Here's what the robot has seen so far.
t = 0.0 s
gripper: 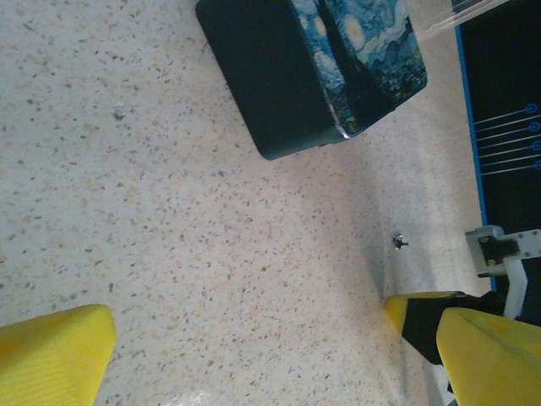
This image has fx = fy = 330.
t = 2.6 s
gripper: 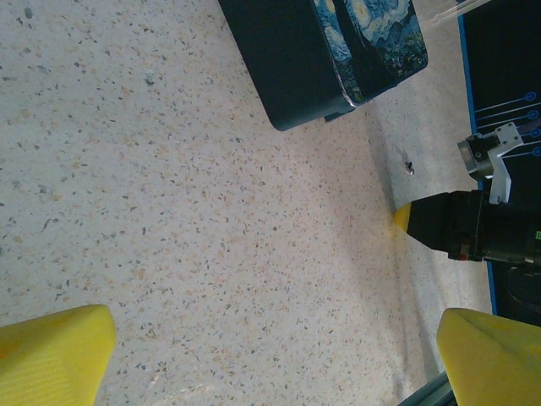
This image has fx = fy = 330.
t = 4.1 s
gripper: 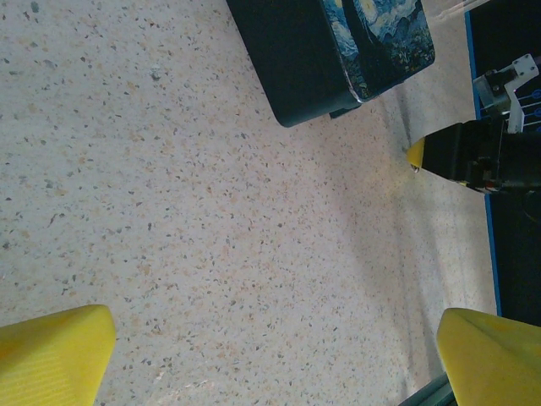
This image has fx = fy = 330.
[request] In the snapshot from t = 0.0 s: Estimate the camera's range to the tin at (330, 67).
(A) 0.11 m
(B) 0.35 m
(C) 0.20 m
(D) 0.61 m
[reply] (C)
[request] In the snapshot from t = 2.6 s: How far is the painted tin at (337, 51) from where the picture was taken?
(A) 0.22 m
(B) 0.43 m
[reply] (A)
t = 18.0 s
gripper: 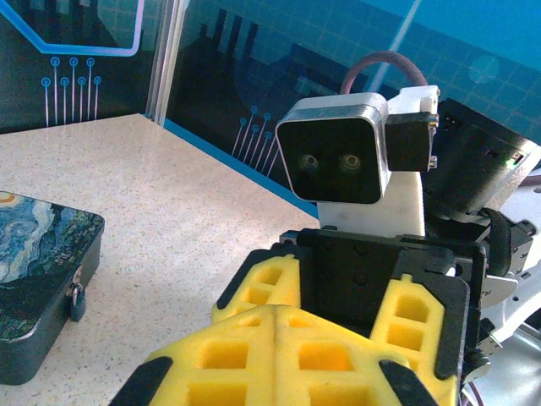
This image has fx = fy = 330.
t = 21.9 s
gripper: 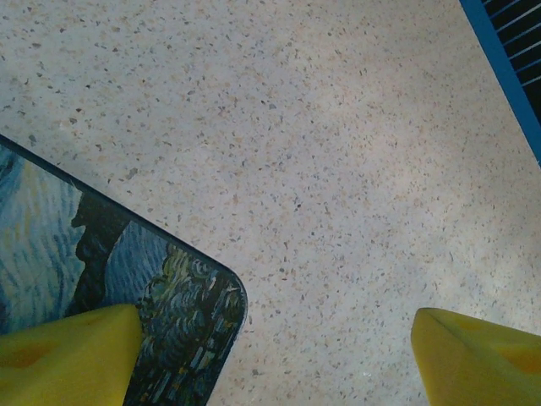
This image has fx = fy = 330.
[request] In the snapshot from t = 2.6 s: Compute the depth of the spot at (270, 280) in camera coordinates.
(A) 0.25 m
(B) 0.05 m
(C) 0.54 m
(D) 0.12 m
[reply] (A)
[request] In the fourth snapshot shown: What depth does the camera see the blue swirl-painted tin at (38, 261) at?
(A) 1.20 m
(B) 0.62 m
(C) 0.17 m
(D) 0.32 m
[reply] (D)
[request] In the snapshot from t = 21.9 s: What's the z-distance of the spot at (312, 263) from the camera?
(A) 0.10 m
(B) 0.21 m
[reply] (B)
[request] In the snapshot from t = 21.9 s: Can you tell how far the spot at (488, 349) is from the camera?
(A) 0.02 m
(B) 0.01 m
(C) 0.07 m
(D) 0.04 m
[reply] (C)
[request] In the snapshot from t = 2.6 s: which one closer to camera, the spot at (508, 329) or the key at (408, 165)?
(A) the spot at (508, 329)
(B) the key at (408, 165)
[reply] (A)
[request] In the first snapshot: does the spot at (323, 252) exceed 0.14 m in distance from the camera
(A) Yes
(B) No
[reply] (A)
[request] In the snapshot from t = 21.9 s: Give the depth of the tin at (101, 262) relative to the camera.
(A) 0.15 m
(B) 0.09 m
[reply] (B)
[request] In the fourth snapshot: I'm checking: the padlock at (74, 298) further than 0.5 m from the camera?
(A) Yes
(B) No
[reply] (B)
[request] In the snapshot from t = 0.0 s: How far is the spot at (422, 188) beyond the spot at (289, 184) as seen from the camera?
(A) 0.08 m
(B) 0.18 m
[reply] (B)
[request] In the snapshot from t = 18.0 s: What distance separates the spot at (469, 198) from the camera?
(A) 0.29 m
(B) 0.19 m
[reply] (B)
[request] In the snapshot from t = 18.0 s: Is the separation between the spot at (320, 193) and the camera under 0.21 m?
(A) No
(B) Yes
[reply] (B)
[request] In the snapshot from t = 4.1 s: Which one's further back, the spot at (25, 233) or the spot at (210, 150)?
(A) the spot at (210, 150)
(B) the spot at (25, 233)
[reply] (A)
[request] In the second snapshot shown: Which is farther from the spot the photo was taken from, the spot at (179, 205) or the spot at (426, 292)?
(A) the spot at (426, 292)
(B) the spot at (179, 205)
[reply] (A)
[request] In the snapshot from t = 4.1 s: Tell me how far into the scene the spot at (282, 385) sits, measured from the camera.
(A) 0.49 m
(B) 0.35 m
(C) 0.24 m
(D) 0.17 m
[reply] (C)
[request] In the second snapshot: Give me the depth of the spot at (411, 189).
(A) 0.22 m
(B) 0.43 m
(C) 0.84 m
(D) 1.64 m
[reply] (B)
